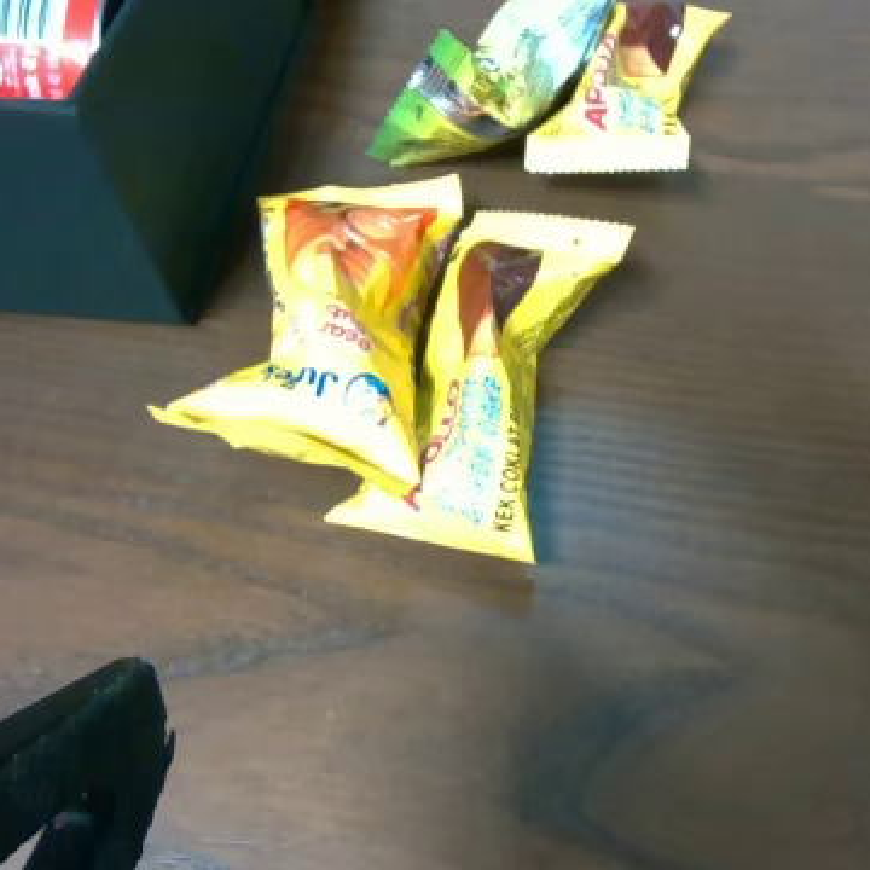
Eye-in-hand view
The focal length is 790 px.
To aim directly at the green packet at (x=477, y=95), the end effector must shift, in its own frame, up.
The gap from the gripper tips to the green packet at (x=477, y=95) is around 219 mm.
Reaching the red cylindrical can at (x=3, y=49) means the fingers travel 133 mm to the left, 78 mm up and 144 mm forward.
